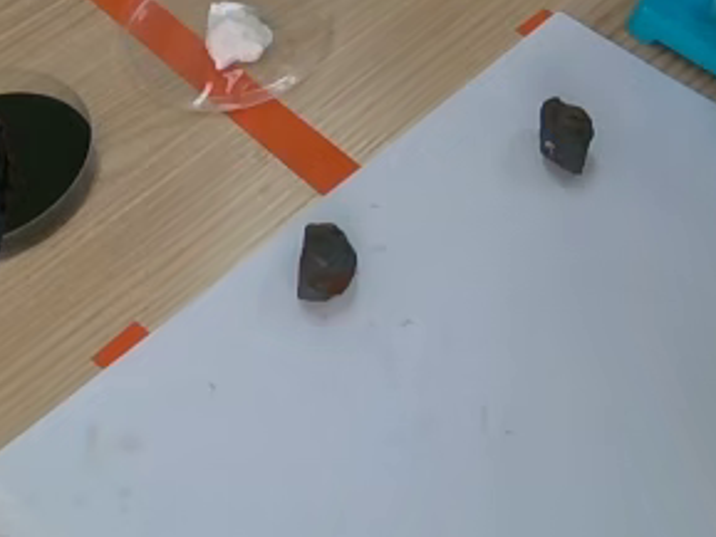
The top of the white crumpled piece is 1.6 centimeters above the tabletop.
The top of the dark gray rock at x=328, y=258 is 2.0 centimeters above the tabletop.
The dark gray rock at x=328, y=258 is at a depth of 32.7 centimeters.
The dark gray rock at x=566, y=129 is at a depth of 35.3 centimeters.
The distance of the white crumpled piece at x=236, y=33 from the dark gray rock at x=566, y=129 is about 14.0 centimeters.
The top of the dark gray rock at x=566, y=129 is 2.0 centimeters above the tabletop.
